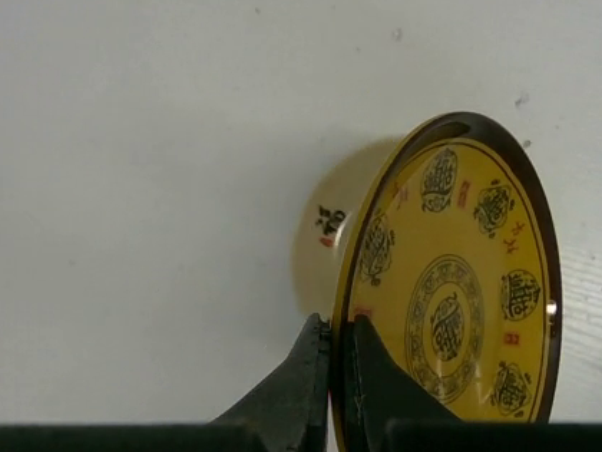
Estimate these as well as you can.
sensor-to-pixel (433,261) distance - 19.4 centimetres
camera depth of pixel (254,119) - 38.4 centimetres
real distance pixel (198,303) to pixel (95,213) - 10.1 centimetres
